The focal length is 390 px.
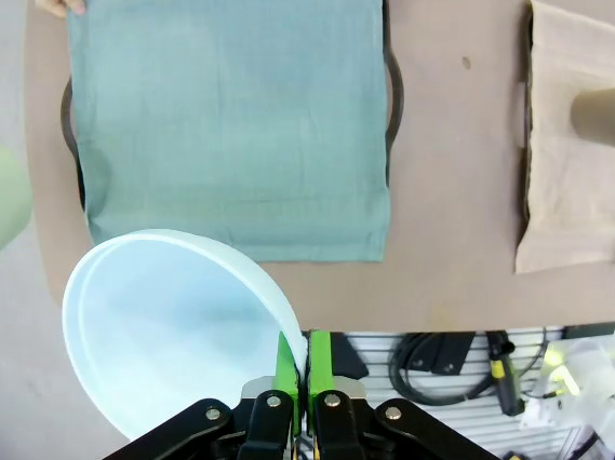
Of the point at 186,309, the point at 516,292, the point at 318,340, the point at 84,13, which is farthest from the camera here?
the point at 516,292

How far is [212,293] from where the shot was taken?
15.4 centimetres

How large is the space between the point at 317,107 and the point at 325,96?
1.6cm

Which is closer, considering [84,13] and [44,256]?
[84,13]

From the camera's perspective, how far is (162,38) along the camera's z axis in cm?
42.2

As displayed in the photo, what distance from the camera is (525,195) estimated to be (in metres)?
0.44

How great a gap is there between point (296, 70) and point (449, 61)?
18.3 centimetres

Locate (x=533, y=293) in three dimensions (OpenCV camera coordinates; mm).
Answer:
(325, 88, 496)

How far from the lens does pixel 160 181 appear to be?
1.543 ft

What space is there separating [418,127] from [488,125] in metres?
0.09

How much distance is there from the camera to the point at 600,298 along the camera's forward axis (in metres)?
0.49

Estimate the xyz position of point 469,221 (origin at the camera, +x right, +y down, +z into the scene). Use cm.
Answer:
(20.7, -1.2, 47.4)

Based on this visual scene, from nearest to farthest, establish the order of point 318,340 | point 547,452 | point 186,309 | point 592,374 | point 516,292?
point 318,340 < point 186,309 < point 516,292 < point 592,374 < point 547,452

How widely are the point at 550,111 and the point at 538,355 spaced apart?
1.683 ft

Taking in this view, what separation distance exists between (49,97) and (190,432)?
0.55 meters

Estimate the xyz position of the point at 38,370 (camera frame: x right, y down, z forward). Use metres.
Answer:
(-1.453, 0.751, 1.673)

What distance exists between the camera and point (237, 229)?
476mm

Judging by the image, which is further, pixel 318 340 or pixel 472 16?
pixel 472 16

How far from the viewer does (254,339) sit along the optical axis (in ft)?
0.52

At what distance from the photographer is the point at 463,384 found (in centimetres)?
70.6

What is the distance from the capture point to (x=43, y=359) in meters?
1.64

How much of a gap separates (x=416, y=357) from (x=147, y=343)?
608 millimetres

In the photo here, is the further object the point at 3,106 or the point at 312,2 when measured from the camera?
the point at 3,106
